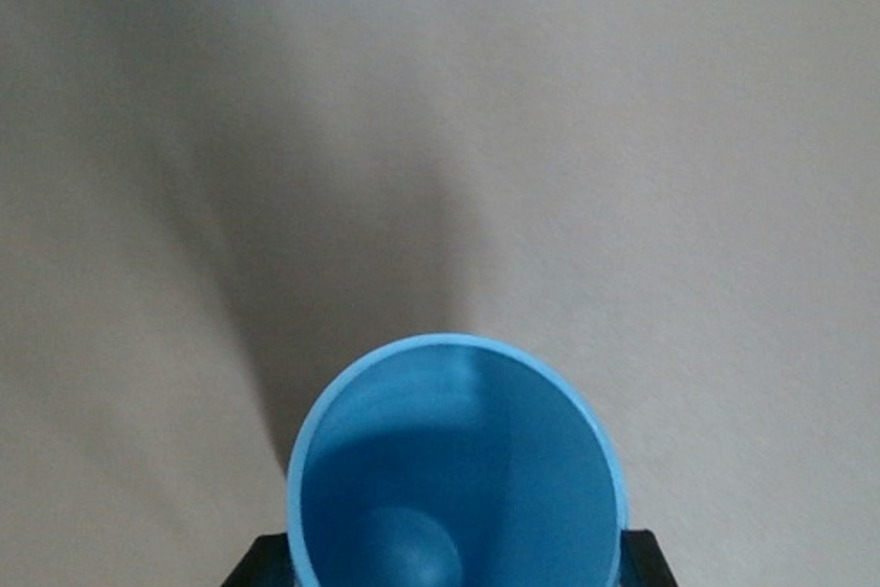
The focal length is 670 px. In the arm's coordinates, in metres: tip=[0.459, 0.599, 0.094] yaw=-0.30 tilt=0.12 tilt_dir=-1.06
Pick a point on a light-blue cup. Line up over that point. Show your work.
Light-blue cup: at (456, 504)
Going straight down, the gripper lands at: (457, 553)
Gap right in the picture ≈ 0.000 m
Gap up in the picture ≈ -0.008 m, ignoring height (the point only appears above the landing spot because of the viewpoint)
Picture right, in the arm's axes = (cos(yaw), sin(yaw)) = (cos(-0.30), sin(-0.30)) = (0.955, -0.296)
Picture up, in the arm's axes = (-sin(yaw), cos(yaw)) = (0.296, 0.955)
Move = gap right · picture right + gap up · picture up = 0.000 · (0.955, -0.296) + (-0.008) · (0.296, 0.955) = (-0.002, -0.008) m
Target = tip + move = (0.459, 0.599) + (-0.002, -0.008) = (0.457, 0.591) m
Distance to move = √((-0.002)² + (-0.008)²) = 0.008 m
Lined up already (within 0.02 m)? 0.008 < 0.02, so yes
